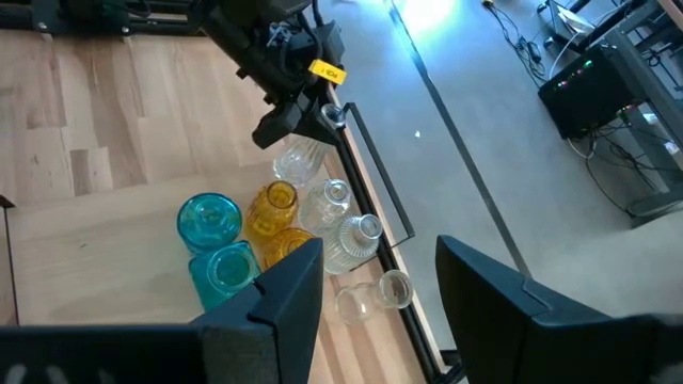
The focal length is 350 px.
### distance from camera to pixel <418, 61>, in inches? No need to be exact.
89 in

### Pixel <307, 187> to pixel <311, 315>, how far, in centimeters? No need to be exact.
47 cm

